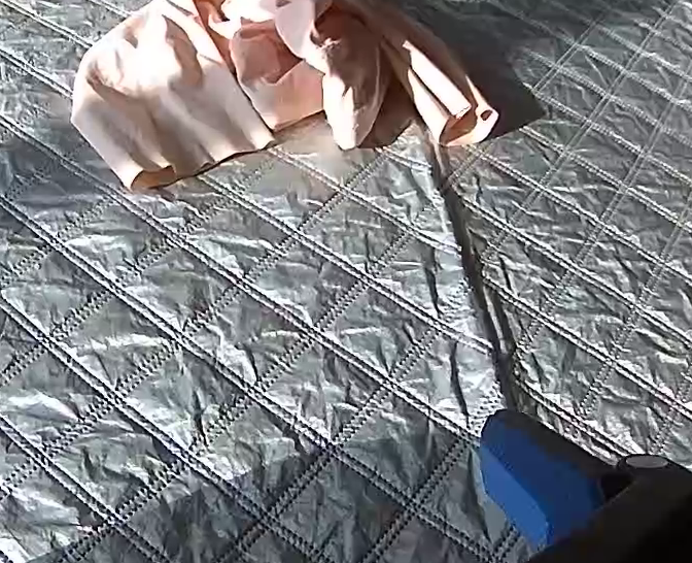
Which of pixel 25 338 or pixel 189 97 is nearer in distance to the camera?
pixel 25 338

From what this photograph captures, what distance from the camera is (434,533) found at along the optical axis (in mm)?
282

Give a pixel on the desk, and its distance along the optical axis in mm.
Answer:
[242,312], 330 mm

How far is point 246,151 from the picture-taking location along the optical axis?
1.281 feet

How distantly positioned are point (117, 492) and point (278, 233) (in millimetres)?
146

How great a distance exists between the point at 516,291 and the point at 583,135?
0.14m

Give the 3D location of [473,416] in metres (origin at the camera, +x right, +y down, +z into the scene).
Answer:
(0.054, 0.056, 0.315)

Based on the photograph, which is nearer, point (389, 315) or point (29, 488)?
point (29, 488)

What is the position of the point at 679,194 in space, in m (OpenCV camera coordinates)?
(0.201, -0.049, 0.426)

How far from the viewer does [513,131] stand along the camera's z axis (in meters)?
0.43

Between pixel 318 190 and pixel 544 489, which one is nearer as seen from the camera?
pixel 544 489

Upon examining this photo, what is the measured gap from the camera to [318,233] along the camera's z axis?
36.4 cm

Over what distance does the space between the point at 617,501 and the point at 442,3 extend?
0.48 metres

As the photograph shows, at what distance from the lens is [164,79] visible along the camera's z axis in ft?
1.31

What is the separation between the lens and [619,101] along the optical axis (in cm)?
47.3

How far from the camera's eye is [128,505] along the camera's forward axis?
26.7 cm

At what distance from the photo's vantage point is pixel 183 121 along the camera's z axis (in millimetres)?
390

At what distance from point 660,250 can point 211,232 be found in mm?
240

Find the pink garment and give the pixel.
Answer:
(273,65)
